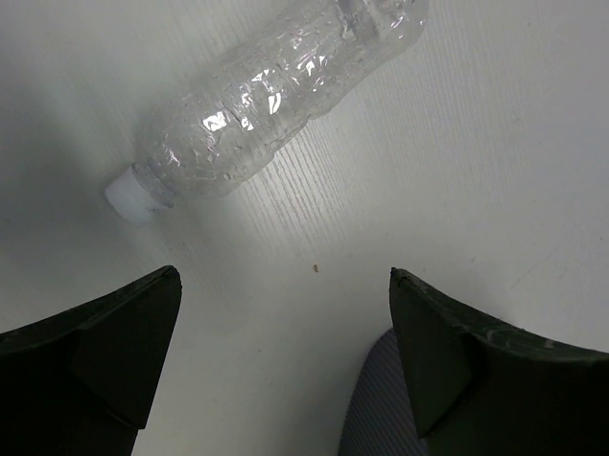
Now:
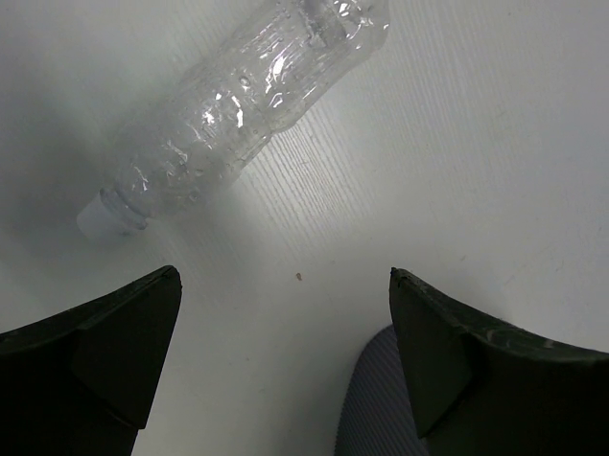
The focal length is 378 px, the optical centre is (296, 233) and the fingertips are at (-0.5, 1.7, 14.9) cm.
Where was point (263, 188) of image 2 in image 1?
[287, 177]
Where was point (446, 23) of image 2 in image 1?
[473, 26]
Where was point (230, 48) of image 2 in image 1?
[274, 31]
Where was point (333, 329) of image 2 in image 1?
[344, 324]
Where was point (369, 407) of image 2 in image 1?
[376, 407]
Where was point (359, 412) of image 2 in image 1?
[365, 412]
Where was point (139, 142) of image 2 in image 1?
[173, 119]
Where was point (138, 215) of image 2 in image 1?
[169, 191]
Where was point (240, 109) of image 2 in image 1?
[283, 89]
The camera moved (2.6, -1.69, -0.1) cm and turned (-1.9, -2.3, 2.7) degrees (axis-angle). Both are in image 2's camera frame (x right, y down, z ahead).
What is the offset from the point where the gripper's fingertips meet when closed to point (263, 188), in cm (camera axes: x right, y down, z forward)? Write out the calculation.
Same point in image 1: (287, 177)
Lens distortion: small
Without the rotation = (287, 177) rotated by (1.9, 2.3, -2.7) degrees = (299, 164)
Parallax in x = 299 - 263 = 36 px
Pixels from centre = 299 - 296 = 3 px
Depth = (focal length * move right - pixels from centre * move ahead) / parallax = (378 * 2.6 - 3 * (-0.1)) / 36 = (982.8 - (-0.3)) / 36 = 983.1 / 36 = 27.3 cm
Right of the camera = (x - centre x) * depth / focal length = (263 - 296) * 27.3 / 378 = -2.4 cm
Down from the camera = (y - centre y) * depth / focal length = (188 - 233) * 27.3 / 378 = -3.2 cm
From the fingertips = (right, down, depth) - fingertips = (-2.4, -3.2, 27.3) - (-0.5, 1.7, 14.9) = (-1.9, -4.9, 12.4) cm
Between the fingers? no
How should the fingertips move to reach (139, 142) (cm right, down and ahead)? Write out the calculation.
Same point in image 1: (173, 119)
Lens distortion: small
Without the rotation = (173, 119) rotated by (1.9, 2.3, -2.7) degrees = (183, 112)
Parallax in x = 183 - 139 = 44 px
Pixels from centre = 183 - 296 = -113 px
Depth = (focal length * move right - pixels from centre * move ahead) / parallax = (378 * 2.6 - (-113) * (-0.1)) / 44 = (982.8 - 11.3) / 44 = 971.5 / 44 = 22.1 cm
Right of the camera = (x - centre x) * depth / focal length = (139 - 296) * 22.1 / 378 = -9.2 cm
Down from the camera = (y - centre y) * depth / focal length = (142 - 233) * 22.1 / 378 = -5.3 cm
From the fingertips = (right, down, depth) - fingertips = (-9.2, -5.3, 22.1) - (-0.5, 1.7, 14.9) = (-8.7, -7.0, 7.2) cm
Between the fingers? no
